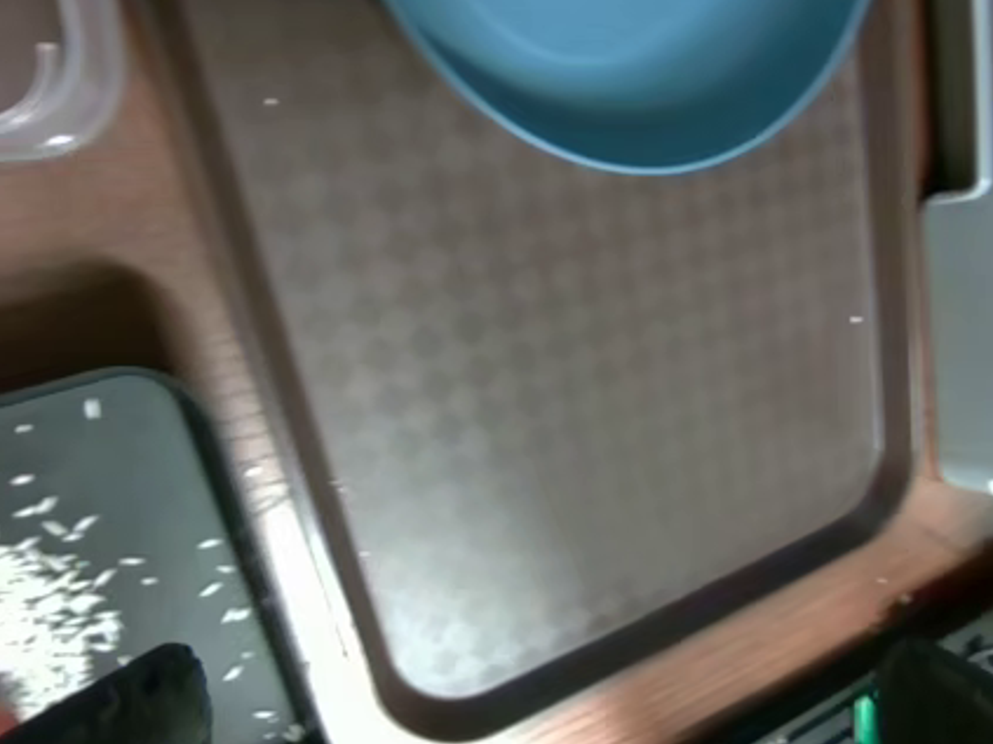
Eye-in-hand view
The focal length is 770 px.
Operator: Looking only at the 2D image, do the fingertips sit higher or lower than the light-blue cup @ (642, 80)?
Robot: Lower.
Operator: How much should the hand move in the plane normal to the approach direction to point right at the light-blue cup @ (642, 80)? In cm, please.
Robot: 4.1 centimeters to the right / 5.8 centimeters up.
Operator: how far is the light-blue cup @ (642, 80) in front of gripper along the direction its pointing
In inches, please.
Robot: 9.7 inches.
